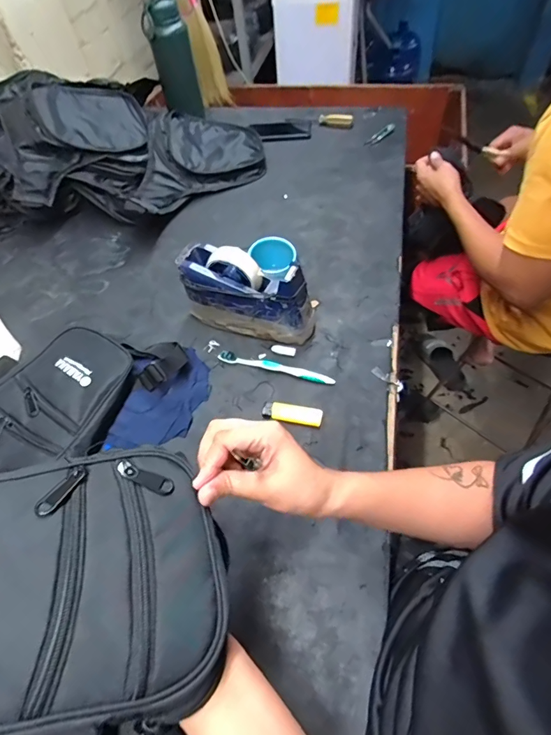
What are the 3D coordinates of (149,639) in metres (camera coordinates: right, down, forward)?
(-0.077, 0.167, 0.246)

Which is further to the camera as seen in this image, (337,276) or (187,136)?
(187,136)

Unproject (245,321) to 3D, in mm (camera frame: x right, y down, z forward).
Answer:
(-46, -72, 622)

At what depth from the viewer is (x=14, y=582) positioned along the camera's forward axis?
9.40 inches

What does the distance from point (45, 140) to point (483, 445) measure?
142.8cm

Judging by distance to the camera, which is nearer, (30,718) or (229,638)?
(30,718)

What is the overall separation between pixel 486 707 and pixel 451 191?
80.7cm

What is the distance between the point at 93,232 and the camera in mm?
845

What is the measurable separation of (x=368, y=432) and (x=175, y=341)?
33.6 centimetres

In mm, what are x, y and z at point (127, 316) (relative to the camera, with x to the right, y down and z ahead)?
(-255, -89, 692)

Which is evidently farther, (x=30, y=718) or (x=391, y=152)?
(x=391, y=152)

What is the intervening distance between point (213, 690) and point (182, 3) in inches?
77.88

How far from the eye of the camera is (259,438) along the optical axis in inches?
12.28

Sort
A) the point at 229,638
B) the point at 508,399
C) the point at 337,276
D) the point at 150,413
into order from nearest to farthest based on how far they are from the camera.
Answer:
the point at 229,638, the point at 150,413, the point at 337,276, the point at 508,399

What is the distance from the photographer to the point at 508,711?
0.211 metres

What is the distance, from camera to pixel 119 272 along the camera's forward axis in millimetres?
773

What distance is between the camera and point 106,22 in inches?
65.36

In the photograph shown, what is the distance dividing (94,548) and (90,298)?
564mm

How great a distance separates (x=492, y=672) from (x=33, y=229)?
3.377 feet

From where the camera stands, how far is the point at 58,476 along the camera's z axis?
0.944 ft

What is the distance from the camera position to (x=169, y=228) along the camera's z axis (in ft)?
2.799

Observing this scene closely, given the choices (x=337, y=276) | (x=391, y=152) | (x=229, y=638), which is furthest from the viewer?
(x=391, y=152)

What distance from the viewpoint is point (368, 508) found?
34.0 centimetres
